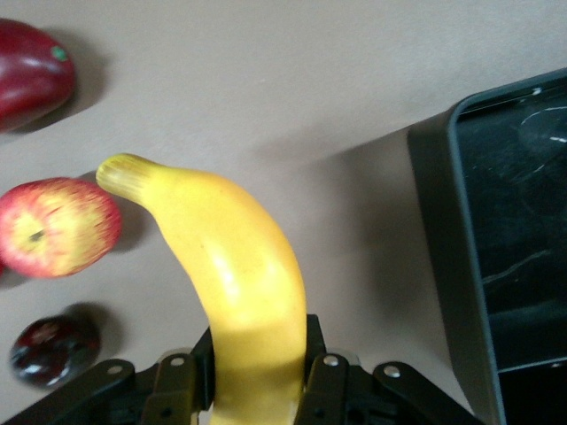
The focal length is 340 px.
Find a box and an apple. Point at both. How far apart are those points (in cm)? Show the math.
Box: at (489, 158), depth ≈ 25.4 cm
Apple: at (59, 221), depth ≈ 22.0 cm
Gap across the image ≈ 30.2 cm
Depth gap = 25.4 − 22.0 = 3.4 cm
Straight-line distance = √(gap across the image² + depth gap²) = √(30.2² + 3.4²) = 30.4 cm
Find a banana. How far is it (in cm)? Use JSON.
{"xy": [235, 252], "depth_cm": 11.5}
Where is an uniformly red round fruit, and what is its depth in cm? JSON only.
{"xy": [36, 65], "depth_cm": 21.7}
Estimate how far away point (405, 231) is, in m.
0.272
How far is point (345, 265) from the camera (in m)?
0.281
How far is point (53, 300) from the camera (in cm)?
30.4
